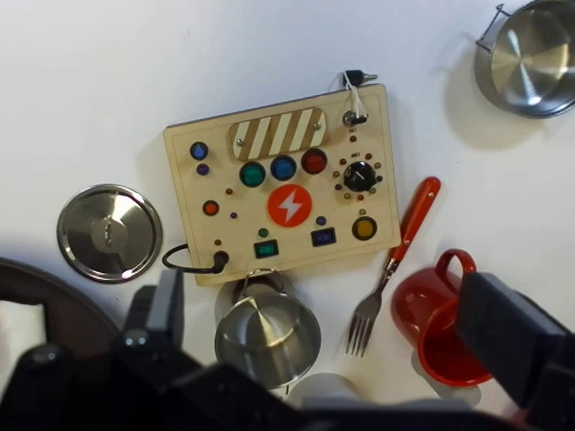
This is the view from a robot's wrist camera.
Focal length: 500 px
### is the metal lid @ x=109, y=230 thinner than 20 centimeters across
yes

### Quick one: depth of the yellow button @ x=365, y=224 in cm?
The depth is 45.0 centimeters.

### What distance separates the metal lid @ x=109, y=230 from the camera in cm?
48.1 centimeters or so.

